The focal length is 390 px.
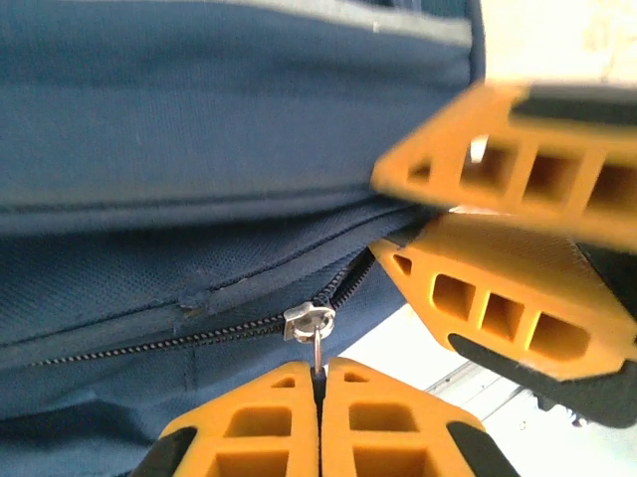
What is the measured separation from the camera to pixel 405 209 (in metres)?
0.110

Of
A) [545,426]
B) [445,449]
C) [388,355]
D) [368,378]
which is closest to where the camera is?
[445,449]

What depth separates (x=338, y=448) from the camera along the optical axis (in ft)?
0.189

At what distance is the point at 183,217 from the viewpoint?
9.3 centimetres

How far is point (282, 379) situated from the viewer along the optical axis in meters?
0.081

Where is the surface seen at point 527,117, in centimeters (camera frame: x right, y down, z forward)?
(3.7, -2.1, 6.7)

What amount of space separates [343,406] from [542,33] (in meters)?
0.398

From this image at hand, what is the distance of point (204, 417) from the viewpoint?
0.219 ft

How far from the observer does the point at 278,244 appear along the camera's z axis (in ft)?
0.350

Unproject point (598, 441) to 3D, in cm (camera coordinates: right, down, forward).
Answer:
(34.9, 25.0, 47.6)

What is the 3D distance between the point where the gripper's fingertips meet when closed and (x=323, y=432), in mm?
31

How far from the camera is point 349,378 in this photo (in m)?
0.083

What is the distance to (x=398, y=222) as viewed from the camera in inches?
4.28

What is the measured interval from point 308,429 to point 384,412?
0.017 meters

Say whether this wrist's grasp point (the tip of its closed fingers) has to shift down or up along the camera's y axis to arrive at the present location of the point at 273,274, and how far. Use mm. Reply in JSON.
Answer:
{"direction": "up", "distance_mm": 25}

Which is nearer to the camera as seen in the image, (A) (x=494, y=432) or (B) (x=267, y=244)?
(B) (x=267, y=244)

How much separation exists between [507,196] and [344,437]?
54mm

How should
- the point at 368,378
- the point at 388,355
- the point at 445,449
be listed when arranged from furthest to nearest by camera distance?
1. the point at 388,355
2. the point at 368,378
3. the point at 445,449

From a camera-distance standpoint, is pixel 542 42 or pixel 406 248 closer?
pixel 406 248

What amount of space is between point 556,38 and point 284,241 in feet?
1.262

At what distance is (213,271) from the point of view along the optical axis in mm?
101

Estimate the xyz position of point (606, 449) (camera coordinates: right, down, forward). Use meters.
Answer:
(0.369, 0.267, 0.490)

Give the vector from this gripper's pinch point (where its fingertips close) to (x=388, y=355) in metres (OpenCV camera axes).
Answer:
(0.052, 0.051, 0.193)

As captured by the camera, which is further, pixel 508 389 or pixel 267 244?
pixel 508 389

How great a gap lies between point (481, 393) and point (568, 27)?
13.73 inches

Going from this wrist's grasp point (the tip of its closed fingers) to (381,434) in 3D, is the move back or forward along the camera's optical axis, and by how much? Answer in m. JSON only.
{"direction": "back", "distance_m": 0.032}

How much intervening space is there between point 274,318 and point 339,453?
0.065 m
